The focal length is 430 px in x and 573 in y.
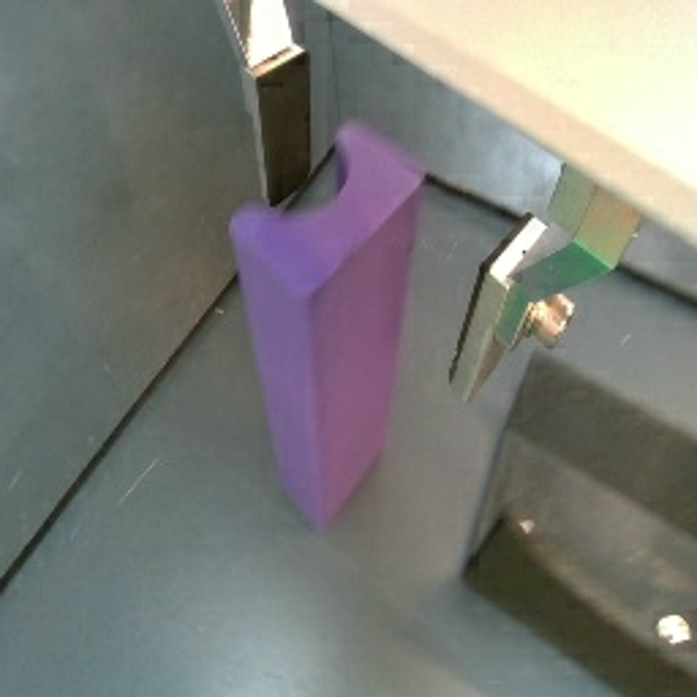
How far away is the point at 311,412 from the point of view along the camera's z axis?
161 mm

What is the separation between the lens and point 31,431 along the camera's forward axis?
23.2 cm

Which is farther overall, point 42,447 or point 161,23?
point 161,23

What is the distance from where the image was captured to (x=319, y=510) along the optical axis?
0.734 ft

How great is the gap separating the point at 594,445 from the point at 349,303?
0.186 metres

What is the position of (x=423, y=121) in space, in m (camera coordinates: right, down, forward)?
(0.073, -0.152, 0.374)

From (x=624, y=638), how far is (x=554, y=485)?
0.081 meters

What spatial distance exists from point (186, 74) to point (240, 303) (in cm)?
12.6

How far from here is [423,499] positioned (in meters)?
0.250

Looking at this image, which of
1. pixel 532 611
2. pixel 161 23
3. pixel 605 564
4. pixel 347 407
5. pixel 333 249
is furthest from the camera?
pixel 161 23

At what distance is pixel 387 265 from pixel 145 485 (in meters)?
0.186

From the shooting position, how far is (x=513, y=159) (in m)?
0.348

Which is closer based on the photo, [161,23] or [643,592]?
[643,592]

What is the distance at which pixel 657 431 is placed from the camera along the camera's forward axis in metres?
0.234

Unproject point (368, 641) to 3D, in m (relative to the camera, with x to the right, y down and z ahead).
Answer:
(0.015, 0.111, 0.217)

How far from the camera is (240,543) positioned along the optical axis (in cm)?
23.8

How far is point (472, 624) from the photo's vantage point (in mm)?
220

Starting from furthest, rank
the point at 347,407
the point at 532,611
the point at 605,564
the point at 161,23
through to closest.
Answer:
the point at 161,23 → the point at 605,564 → the point at 532,611 → the point at 347,407

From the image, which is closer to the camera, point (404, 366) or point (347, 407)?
point (347, 407)

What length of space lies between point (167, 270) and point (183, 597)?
0.507 feet

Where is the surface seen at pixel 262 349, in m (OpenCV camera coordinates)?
(-0.029, 0.000, 0.162)

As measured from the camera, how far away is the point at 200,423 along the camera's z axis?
0.888ft

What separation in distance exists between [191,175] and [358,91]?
17.7 cm
